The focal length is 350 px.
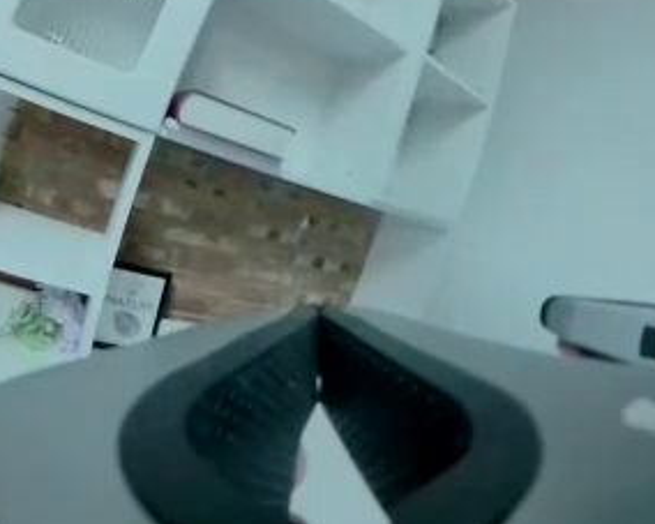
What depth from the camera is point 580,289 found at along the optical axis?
887mm

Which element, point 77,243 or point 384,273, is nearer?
point 77,243

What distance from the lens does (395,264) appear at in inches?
38.85

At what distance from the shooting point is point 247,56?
0.654m

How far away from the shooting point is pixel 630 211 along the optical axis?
77.8 cm

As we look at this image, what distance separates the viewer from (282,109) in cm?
74.9

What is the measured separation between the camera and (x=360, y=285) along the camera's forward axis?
108.3 centimetres

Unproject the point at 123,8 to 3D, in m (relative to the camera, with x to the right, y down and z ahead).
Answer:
(-0.278, -0.316, 0.330)

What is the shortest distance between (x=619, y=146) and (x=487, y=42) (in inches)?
19.26

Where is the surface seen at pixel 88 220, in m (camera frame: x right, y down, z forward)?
(-0.535, -0.062, 0.694)

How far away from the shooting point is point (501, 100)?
110.0 cm

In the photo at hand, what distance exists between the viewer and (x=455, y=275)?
4.003 feet

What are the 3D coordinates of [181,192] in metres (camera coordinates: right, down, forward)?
(-0.347, -0.149, 0.775)

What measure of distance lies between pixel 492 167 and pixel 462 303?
1.567 feet

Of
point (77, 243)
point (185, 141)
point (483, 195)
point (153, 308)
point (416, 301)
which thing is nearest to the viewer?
point (185, 141)

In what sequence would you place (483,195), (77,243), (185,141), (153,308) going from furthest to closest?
(483,195), (153,308), (77,243), (185,141)

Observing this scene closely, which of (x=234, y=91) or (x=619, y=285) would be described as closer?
(x=234, y=91)

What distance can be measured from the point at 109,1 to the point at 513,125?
47.97 inches

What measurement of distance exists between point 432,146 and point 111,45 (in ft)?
2.621

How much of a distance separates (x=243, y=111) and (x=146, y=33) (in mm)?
177

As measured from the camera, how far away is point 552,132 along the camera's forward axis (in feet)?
3.135

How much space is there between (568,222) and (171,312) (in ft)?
3.676

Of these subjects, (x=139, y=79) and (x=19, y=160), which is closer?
(x=139, y=79)
